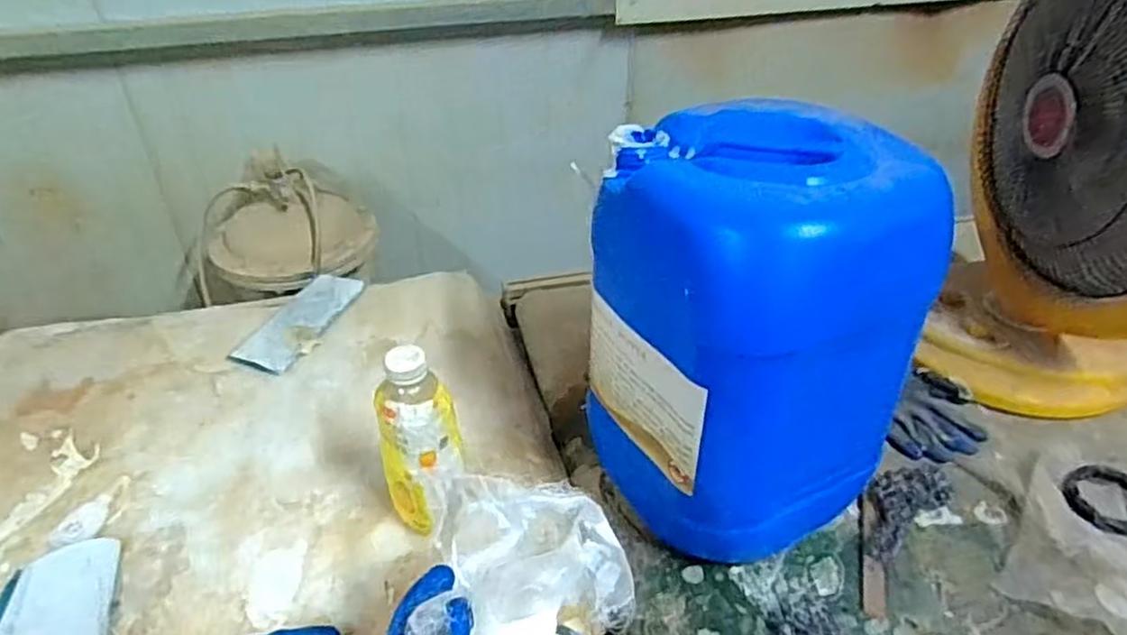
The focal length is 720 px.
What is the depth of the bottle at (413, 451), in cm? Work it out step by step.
Opposite edges: (403, 344), (429, 532)
Real span ≈ 19.6 cm
Apparent span = √((429 - 403)² + (532 - 344)²) = 190 px
Depth = focal length · real span / apparent span = 720 · 19.6 / 190 = 74.3 cm
